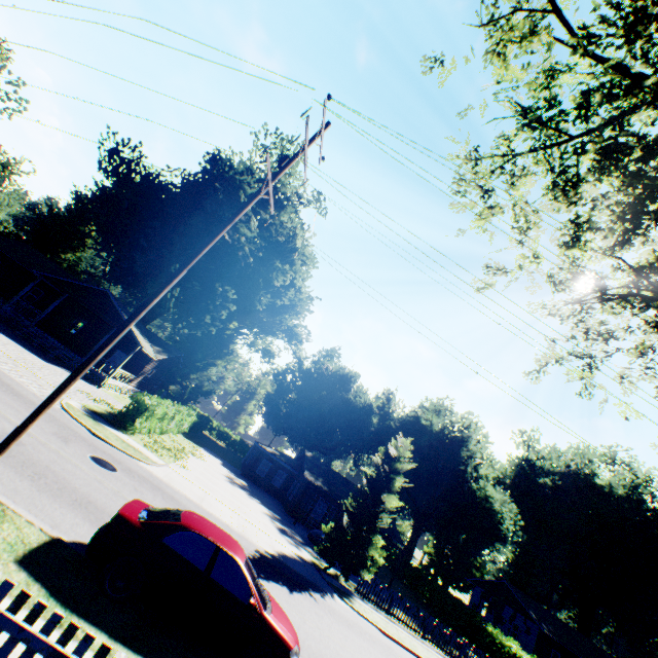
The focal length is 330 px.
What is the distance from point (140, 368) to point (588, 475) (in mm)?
69864

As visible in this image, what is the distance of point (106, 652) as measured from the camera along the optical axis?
11.0 ft

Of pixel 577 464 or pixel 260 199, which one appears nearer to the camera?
pixel 260 199

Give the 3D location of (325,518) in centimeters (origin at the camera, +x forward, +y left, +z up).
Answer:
(3062, 33, -1766)

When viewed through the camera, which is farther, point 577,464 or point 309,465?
point 577,464

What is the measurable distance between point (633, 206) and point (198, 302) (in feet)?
123

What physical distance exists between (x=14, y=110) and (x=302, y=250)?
8017 centimetres

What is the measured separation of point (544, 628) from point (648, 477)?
46640 millimetres

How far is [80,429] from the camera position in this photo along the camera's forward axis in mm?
14094

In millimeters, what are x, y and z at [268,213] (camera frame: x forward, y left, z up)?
(37469, 6850, 13173)

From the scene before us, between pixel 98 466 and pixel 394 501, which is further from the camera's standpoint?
pixel 394 501

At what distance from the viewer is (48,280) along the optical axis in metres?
28.0

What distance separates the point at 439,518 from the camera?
41.0 m

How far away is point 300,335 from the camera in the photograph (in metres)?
51.6

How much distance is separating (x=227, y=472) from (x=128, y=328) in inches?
1062

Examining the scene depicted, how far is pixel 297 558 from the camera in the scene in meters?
17.4

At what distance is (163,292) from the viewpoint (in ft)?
23.9

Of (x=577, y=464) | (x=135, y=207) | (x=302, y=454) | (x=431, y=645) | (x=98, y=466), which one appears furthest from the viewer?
(x=577, y=464)

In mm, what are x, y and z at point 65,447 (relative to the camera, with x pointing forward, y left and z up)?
(11203, 8980, -4044)

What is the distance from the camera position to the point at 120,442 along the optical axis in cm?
1580

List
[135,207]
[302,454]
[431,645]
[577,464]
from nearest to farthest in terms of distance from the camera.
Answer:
[431,645]
[135,207]
[302,454]
[577,464]

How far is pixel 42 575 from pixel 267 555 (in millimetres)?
11175

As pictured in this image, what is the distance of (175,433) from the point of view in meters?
30.2
